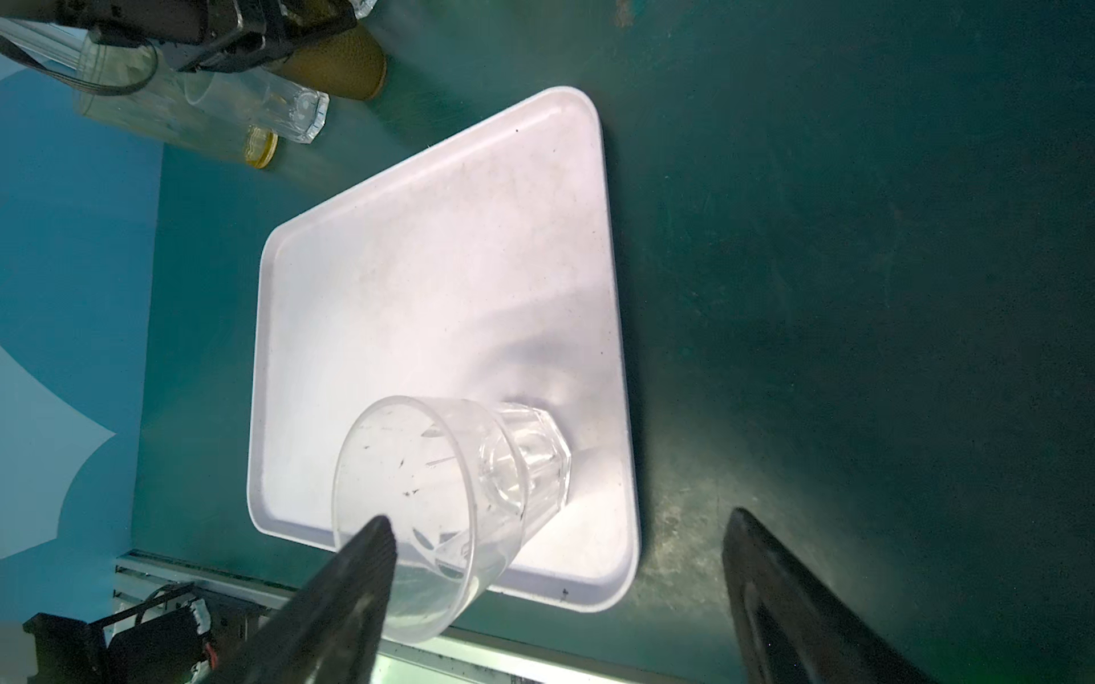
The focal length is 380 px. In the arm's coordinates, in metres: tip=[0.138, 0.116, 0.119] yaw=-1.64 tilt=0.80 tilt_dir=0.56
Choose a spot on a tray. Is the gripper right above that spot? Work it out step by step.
Tray: pixel (439, 286)
Going straight down, the gripper lands at: (664, 453)
Offset right in the image ~ -0.157 m
Offset up in the image ~ 0.097 m
Image right, in the arm's axes = (cos(yaw), sin(yaw)) = (cos(-1.64), sin(-1.64)) = (-0.069, -0.998)
Image up, in the arm's axes = (-sin(yaw), cos(yaw)) = (0.998, -0.069)
Move = offset right * image right + offset up * image up = -0.157 * (-0.069, -0.998) + 0.097 * (0.998, -0.069) = (0.108, 0.150) m
Target = tip + move = (0.138, 0.116) + (0.108, 0.150) = (0.246, 0.266) m
Length of the move = sqrt(0.108**2 + 0.150**2) = 0.185 m
Lined up (within 0.02 m)? 0.185 >= 0.02, so no
